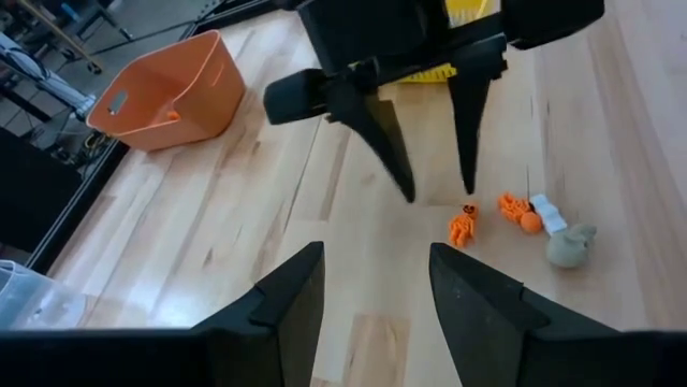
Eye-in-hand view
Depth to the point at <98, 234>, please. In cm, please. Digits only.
45.9
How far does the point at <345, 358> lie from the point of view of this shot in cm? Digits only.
24.6
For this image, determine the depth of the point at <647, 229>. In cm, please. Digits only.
21.5
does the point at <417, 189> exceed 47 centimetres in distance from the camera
No
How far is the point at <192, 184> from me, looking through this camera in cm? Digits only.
43.5
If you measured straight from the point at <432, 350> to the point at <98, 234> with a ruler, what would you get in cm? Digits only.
45.4
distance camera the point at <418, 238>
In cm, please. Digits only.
27.4
